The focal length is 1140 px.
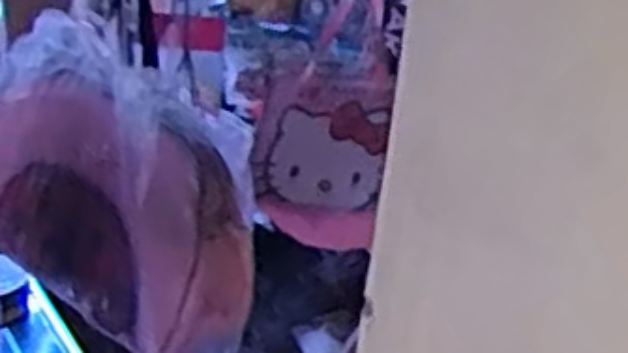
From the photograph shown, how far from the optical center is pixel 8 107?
138.1 centimetres

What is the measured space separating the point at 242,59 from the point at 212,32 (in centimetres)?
34.4

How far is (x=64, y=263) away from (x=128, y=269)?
3.74 inches

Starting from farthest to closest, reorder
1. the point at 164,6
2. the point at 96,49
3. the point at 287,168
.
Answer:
the point at 164,6, the point at 287,168, the point at 96,49

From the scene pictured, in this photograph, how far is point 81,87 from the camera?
4.365 feet

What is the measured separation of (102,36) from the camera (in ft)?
4.244

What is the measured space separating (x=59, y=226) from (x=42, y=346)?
1276 mm

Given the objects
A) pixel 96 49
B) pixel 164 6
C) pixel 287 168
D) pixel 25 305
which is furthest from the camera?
pixel 25 305

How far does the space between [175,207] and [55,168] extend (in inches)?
6.39

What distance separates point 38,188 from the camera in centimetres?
138.4

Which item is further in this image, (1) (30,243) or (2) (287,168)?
(2) (287,168)

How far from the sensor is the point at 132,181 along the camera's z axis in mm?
1325

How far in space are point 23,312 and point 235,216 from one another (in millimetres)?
1335

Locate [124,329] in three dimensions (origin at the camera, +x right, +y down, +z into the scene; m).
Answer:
(-0.219, 0.177, 1.334)

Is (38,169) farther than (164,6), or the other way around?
(164,6)

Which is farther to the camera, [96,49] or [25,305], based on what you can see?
[25,305]

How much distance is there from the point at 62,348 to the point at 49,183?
1254 millimetres

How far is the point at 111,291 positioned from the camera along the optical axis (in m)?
1.367

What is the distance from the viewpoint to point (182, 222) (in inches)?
52.25

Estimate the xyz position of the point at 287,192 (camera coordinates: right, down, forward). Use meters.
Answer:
(-0.037, 0.022, 1.605)

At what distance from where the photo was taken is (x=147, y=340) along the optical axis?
1.323 metres

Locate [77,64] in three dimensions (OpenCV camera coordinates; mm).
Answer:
(-273, -129, 1317)

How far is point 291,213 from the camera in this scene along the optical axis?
5.423 ft
